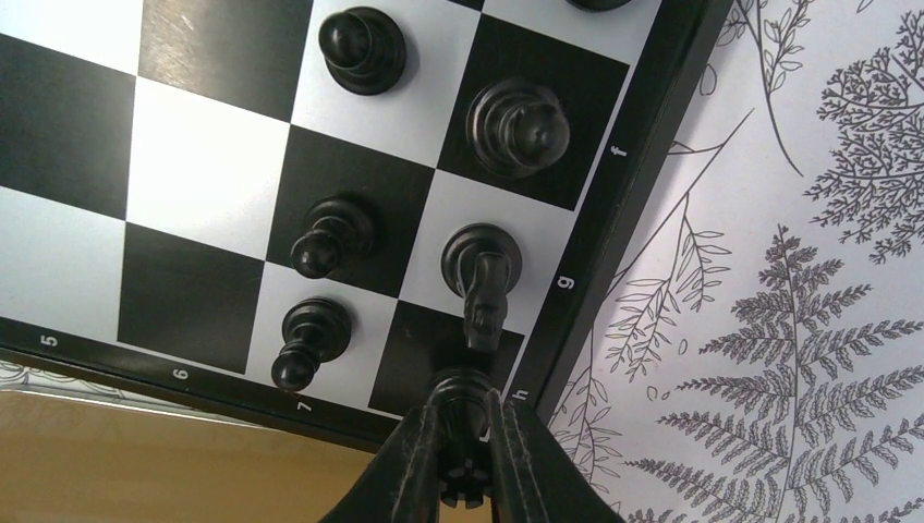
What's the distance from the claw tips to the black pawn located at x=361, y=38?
7.5 cm
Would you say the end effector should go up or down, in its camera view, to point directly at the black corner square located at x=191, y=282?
up
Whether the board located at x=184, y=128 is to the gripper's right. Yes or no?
no
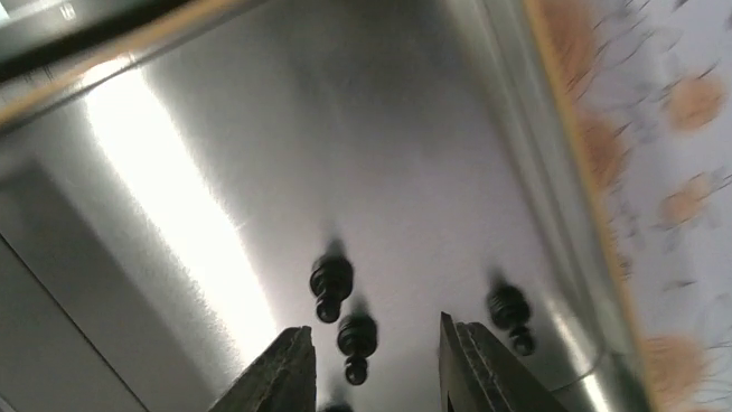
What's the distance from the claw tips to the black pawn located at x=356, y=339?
8.7 cm
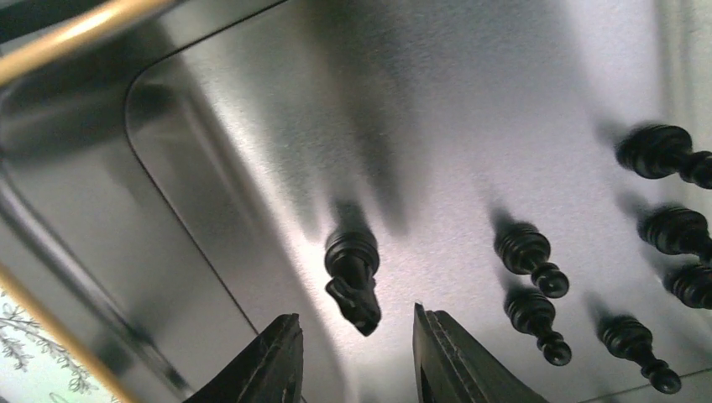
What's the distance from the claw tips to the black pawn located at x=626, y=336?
10.4 cm
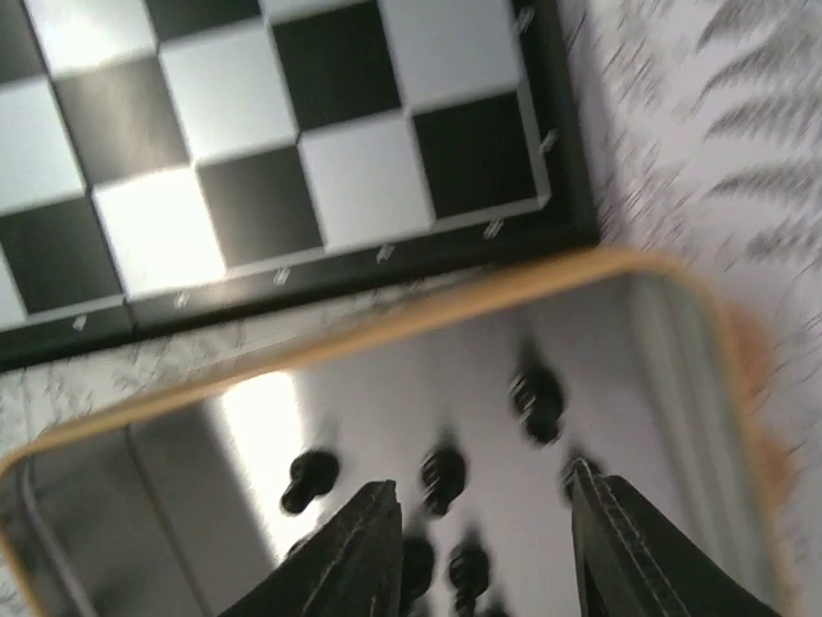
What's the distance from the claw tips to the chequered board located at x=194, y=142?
13.2 cm
